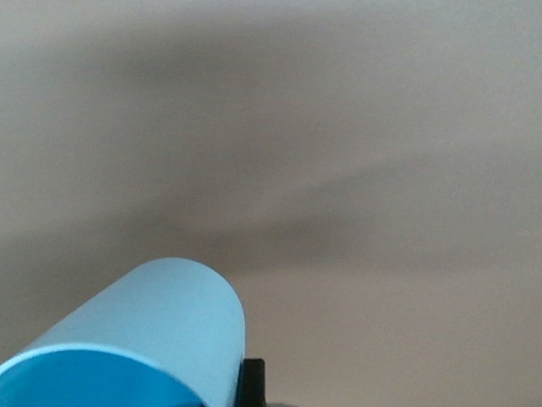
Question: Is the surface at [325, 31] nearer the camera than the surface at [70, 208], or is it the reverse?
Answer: The surface at [325, 31]

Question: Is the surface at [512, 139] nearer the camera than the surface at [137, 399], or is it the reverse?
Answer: The surface at [137, 399]

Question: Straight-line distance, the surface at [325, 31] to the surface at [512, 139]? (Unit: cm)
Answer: Approximately 10.9cm

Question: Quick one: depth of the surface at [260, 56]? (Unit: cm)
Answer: Approximately 21.9cm

